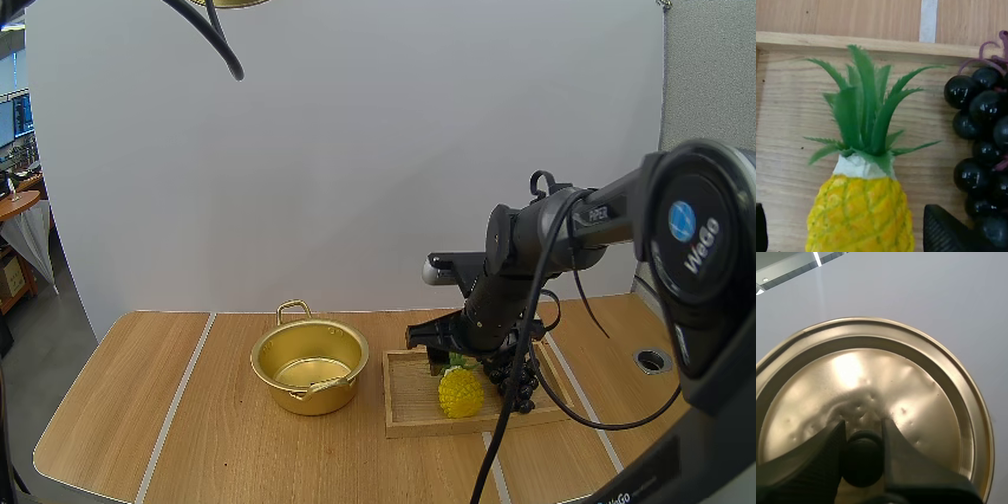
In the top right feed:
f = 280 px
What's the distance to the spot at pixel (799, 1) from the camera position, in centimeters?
22.4 cm.
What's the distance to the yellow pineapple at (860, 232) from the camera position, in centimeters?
12.8 cm.
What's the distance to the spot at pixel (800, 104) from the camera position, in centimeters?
20.0 cm.
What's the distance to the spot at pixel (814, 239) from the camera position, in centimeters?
13.7 cm.
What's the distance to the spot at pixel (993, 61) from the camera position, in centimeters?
17.9 cm.
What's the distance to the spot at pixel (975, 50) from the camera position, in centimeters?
18.3 cm.
